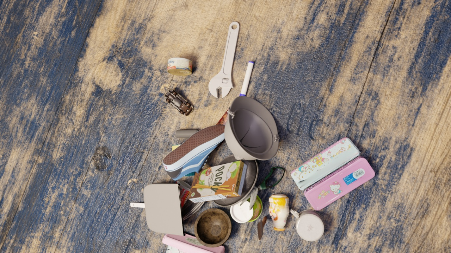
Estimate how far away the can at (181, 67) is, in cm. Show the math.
Opposite edges: (167, 66), (192, 66)
True size ≈ 8.7 cm
Size in the image = 192 - 167 = 25 px
Focal length ≈ 320 px
Distance = focal length × true size / size in the image = 320 × 8.7 / 25 = 111.4 cm
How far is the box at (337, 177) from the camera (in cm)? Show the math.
Opposite edges: (305, 197), (365, 158)
True size ≈ 21.7 cm
Size in the image = √((365 - 305)² + (197 - 158)²) = 72 px
Distance = focal length × true size / size in the image = 320 × 21.7 / 72 = 96.4 cm
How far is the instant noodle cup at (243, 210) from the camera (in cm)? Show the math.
Opposite edges: (231, 217), (262, 203)
True size ≈ 10.5 cm
Size in the image = √((262 - 231)² + (217 - 203)²) = 34 px
Distance = focal length × true size / size in the image = 320 × 10.5 / 34 = 98.8 cm
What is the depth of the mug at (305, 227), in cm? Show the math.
Opposite edges: (290, 209), (321, 236)
True size ≈ 12.5 cm
Size in the image = √((321 - 290)² + (236 - 209)²) = 41 px
Distance = focal length × true size / size in the image = 320 × 12.5 / 41 = 97.6 cm
